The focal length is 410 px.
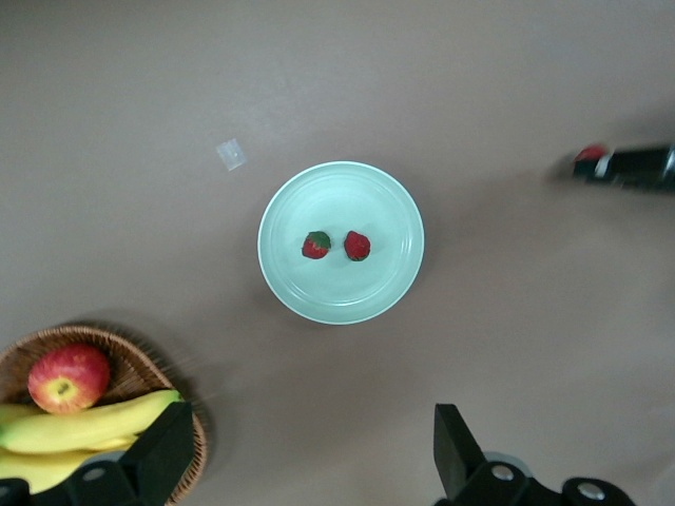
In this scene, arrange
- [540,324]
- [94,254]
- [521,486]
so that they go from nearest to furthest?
[521,486], [94,254], [540,324]

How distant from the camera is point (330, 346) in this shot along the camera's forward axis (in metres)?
0.536

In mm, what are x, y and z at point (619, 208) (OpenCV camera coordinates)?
(372, -66, 540)

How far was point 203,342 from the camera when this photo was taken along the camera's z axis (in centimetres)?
51.3

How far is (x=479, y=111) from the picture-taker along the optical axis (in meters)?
0.487

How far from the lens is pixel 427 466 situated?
600mm

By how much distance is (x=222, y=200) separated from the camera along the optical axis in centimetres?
47.5

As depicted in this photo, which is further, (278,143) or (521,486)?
(278,143)

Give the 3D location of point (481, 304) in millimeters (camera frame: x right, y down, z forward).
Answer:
(189, 63, 548)

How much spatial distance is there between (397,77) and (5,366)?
553mm

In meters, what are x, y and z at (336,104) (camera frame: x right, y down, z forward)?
(-0.004, -0.174, 0.466)

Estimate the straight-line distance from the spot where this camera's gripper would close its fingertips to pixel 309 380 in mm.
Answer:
394

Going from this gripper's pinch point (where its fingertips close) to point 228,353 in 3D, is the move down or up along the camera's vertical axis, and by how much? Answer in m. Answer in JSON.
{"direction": "down", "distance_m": 0.060}

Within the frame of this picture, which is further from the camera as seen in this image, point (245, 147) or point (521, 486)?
point (245, 147)

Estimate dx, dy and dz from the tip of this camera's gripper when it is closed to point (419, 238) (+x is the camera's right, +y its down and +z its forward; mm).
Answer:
(105, -85, 331)

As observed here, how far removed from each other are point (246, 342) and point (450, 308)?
0.271 metres

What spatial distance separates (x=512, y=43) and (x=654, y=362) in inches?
19.86

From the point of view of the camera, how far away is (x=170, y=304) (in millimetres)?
496

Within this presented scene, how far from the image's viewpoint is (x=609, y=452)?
0.634 metres

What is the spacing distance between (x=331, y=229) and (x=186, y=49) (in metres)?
0.252

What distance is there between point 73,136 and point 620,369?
0.782 m

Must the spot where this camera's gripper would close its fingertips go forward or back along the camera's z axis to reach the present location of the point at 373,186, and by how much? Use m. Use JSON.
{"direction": "forward", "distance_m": 0.320}

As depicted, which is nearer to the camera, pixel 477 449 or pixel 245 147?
pixel 477 449

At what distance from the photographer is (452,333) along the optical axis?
553mm

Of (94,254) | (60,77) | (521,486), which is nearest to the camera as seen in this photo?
(521,486)

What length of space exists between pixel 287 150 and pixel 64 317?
33.2 centimetres

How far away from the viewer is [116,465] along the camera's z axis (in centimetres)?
10.8
